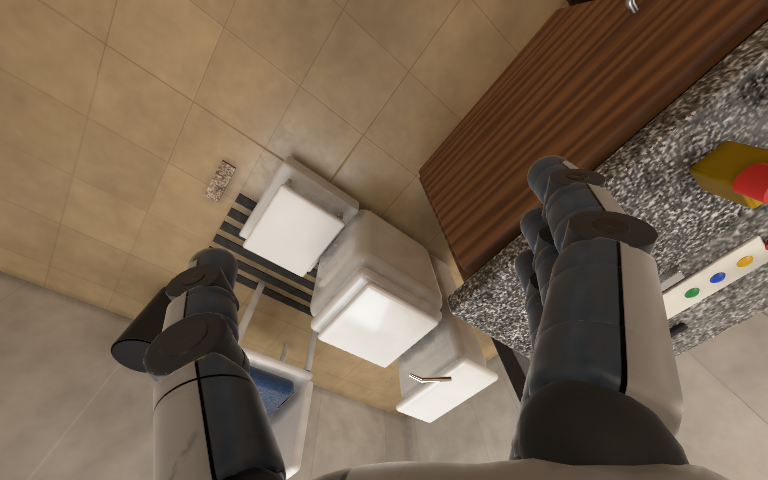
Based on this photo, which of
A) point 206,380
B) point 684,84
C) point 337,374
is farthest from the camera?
point 337,374

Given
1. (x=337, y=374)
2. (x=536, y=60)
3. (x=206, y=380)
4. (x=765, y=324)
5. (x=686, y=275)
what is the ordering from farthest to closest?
(x=337, y=374) → (x=765, y=324) → (x=536, y=60) → (x=686, y=275) → (x=206, y=380)

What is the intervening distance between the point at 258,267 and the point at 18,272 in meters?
1.218

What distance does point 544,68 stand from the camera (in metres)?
0.841

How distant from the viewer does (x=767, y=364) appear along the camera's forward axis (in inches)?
44.57

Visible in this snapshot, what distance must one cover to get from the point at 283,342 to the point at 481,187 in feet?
5.460

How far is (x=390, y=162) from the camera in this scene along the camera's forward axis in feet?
4.296

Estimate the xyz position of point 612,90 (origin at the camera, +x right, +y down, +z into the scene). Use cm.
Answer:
(45.9, -30.0, 58.6)

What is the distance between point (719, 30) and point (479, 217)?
1.589 feet

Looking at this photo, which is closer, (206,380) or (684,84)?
(206,380)

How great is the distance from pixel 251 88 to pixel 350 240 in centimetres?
69.8

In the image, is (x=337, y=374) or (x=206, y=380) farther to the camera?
(x=337, y=374)

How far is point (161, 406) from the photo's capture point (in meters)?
0.069

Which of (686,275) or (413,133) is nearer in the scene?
(686,275)

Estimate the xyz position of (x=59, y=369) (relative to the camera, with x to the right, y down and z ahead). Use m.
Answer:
(-1.544, 0.616, 1.390)

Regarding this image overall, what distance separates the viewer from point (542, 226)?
118 millimetres

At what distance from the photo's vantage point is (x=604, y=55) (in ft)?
2.165

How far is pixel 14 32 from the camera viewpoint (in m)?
0.997

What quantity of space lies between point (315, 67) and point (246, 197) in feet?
2.102

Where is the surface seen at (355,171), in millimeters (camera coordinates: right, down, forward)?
(-129, -310, 1323)

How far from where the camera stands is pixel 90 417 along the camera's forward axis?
52.91 inches

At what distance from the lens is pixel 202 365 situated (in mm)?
75

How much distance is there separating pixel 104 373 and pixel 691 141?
230.5cm
